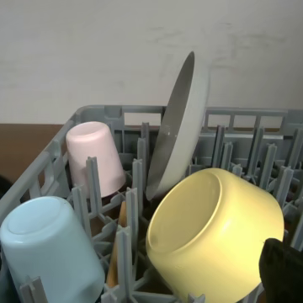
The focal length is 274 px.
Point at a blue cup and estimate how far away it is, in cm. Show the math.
Location: (51, 247)
Edge pixels: (10, 269), (90, 240)
Apparent size = √((90 - 10)² + (269 - 240)²) = 85 px
True size ≈ 6.2 cm
Depth = focal length × true size / apparent size = 274 × 6.2 / 85 = 20.0 cm
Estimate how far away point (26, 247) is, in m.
0.186
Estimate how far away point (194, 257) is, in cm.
18.6
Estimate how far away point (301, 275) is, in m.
0.072
